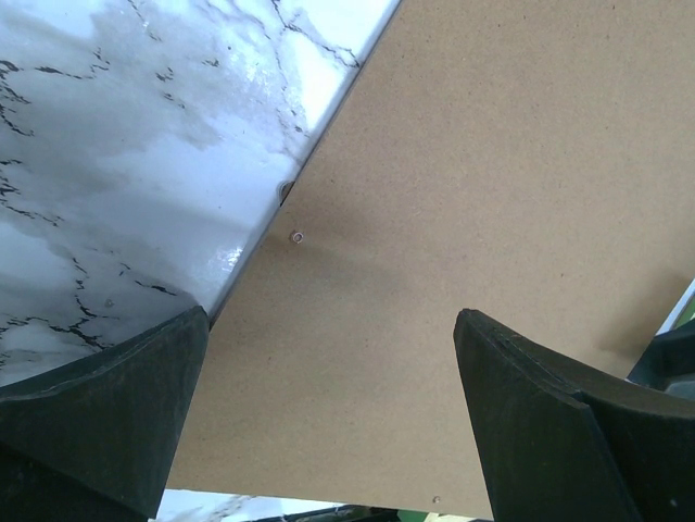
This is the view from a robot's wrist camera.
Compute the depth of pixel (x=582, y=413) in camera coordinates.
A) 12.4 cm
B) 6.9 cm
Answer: B
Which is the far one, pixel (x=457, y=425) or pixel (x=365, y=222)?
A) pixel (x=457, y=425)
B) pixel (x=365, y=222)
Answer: A
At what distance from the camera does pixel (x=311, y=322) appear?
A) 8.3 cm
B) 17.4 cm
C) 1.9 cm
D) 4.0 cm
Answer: B
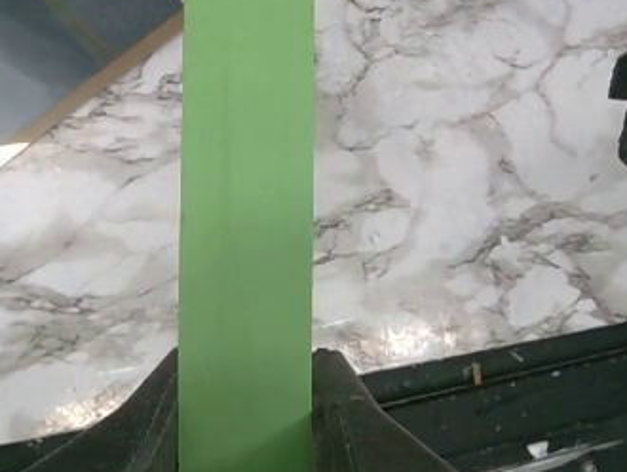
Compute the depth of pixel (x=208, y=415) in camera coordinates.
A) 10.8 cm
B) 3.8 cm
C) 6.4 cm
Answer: A
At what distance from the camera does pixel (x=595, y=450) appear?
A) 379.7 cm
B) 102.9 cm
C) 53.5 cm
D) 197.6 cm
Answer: C
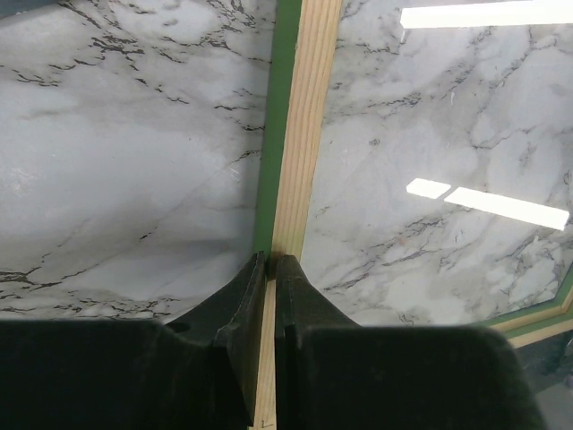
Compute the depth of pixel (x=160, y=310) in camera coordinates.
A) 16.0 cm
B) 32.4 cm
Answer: A
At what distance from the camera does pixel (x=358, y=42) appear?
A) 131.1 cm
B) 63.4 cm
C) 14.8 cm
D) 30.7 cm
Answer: C
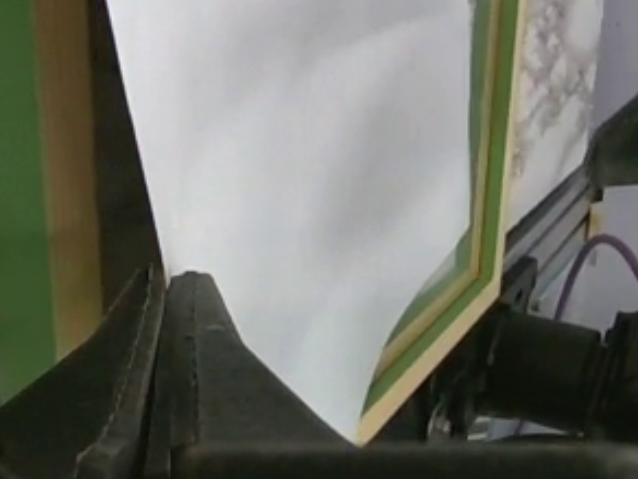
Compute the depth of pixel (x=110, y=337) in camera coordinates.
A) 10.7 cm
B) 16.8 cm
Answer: A
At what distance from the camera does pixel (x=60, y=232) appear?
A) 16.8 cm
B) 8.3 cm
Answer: A
